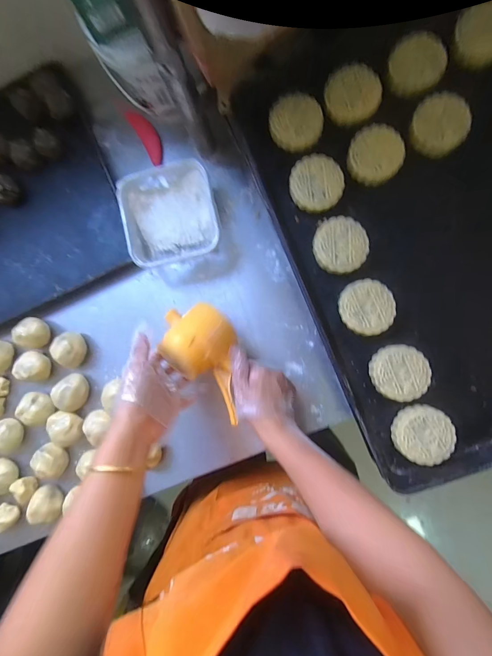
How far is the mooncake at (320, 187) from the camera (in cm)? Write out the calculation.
Edges: (316, 154), (316, 213)
Physical size ≈ 8.2 cm
Size in the image = 213 - 154 = 59 px
Focal length ≈ 320 px
Depth = focal length · physical size / size in the image = 320 · 8.2 / 59 = 44.5 cm
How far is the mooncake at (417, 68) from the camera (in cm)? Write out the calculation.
Edges: (417, 32), (417, 94)
Physical size ≈ 8.4 cm
Size in the image = 94 - 32 = 62 px
Depth = focal length · physical size / size in the image = 320 · 8.4 / 62 = 43.4 cm
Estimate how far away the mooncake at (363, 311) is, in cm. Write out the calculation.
Edges: (338, 307), (396, 307)
Physical size ≈ 8.0 cm
Size in the image = 396 - 338 = 58 px
Depth = focal length · physical size / size in the image = 320 · 8.0 / 58 = 44.1 cm
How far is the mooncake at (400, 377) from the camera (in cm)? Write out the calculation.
Edges: (368, 372), (431, 372)
Physical size ≈ 8.5 cm
Size in the image = 431 - 368 = 63 px
Depth = focal length · physical size / size in the image = 320 · 8.5 / 63 = 43.2 cm
